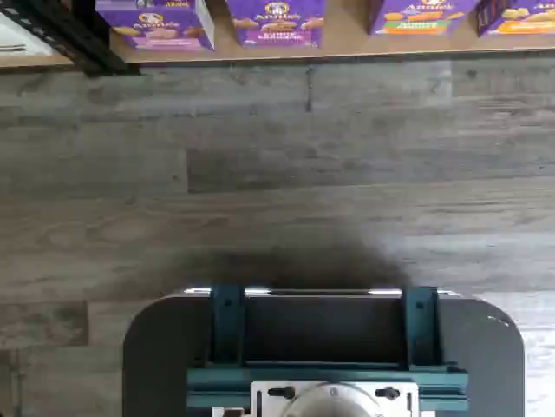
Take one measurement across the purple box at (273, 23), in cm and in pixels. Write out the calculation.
True size ≈ 13.7 cm
Edge pixels: (234, 23), (323, 23)
Size in pixels = 323 − 234 = 89 px
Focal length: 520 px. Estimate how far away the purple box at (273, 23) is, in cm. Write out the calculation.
Distance from the camera = focal length × true size / size in pixels = 520 × 13.7 / 89 = 80.0 cm
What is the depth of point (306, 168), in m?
0.99
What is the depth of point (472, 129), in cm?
98.1
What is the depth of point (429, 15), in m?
0.82
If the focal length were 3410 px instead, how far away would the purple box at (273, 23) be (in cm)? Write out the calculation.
Distance from the camera = focal length × true size / size in pixels = 3410 × 13.7 / 89 = 524.9 cm
